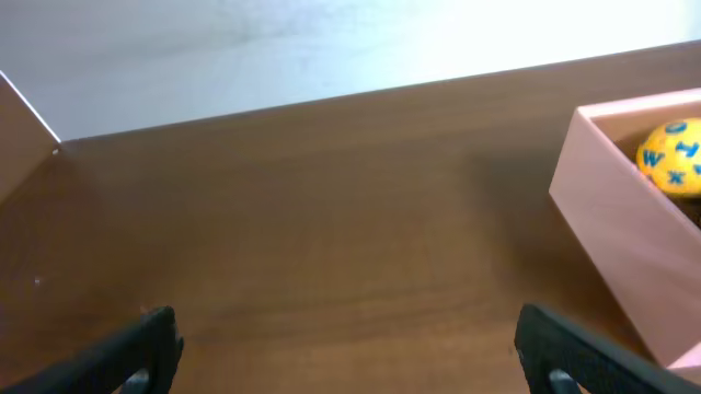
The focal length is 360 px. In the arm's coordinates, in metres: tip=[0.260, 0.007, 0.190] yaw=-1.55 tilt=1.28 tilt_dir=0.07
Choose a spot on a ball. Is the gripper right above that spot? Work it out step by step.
Ball: pixel (668, 158)
Spot straight below the gripper: below the image
Error right in the image ≈ 0.244 m
Error up in the image ≈ 0.187 m
Image right, in the arm's axes = (cos(yaw), sin(yaw)) = (cos(-1.55), sin(-1.55)) = (0.021, -1.000)
Image up, in the arm's axes = (-sin(yaw), cos(yaw)) = (1.000, 0.021)
Move = error right × image right + error up × image up = 0.244 × (0.021, -1.000) + 0.187 × (1.000, 0.021) = (0.192, -0.240) m
New position = tip + move = (0.260, 0.007) + (0.192, -0.240) = (0.452, -0.233) m
Distance to move = √(0.192² + (-0.240)²) = 0.307 m
Lined up (within 0.02 m)? 0.307 ≥ 0.02, so no
